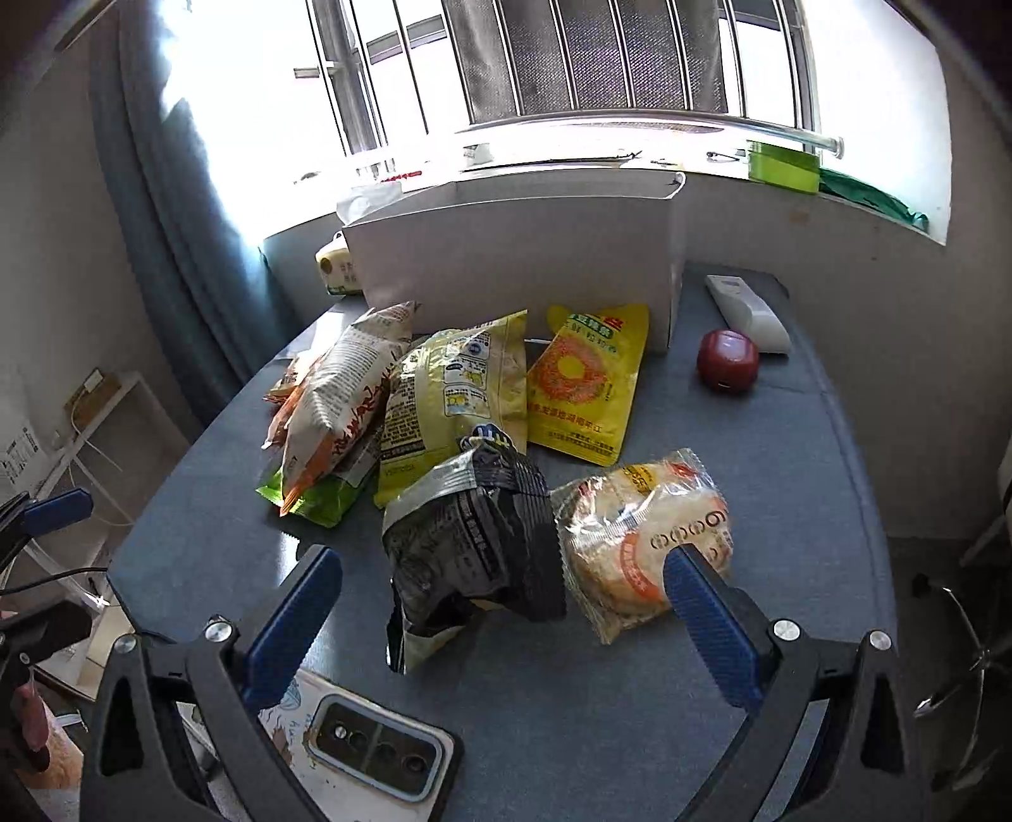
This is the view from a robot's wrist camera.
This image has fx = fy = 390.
After exchanging the two side halves of this picture, would the left half contain the white remote?
Yes.

If I add a logo on one half, which half makes it overlap the white remote, left or right?
Right.

A caption banner slides in from one edge of the photo. From which edge, top or bottom, must it come to cover the white remote before the black crinkled packet at 475,544?
Top.

If this photo were turned upside down, which would then appear higher in it: the yellow packet at 589,386 or the black crinkled packet at 475,544?
The black crinkled packet.

